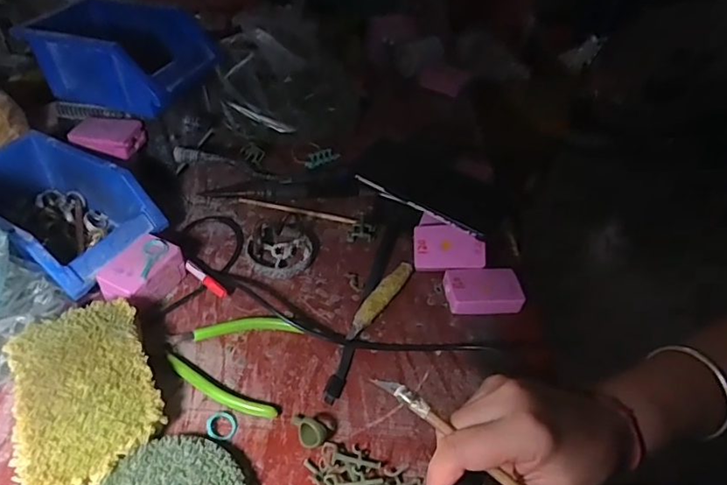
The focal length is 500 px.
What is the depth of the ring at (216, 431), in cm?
38.9
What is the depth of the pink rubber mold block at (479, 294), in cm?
49.1
